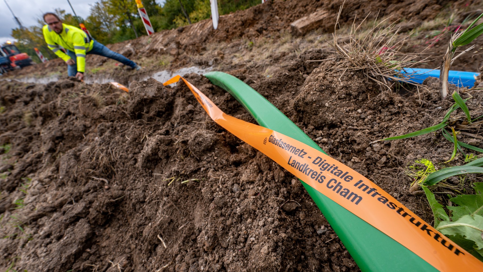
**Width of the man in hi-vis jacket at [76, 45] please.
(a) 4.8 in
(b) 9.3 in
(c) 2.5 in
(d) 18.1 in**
d

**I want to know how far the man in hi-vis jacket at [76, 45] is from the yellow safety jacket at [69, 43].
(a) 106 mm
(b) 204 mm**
b

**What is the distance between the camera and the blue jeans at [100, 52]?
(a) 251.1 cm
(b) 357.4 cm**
a

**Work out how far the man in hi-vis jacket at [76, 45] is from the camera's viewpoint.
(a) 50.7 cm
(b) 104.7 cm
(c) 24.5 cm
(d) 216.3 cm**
d

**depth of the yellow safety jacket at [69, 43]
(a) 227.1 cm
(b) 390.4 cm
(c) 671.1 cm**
a

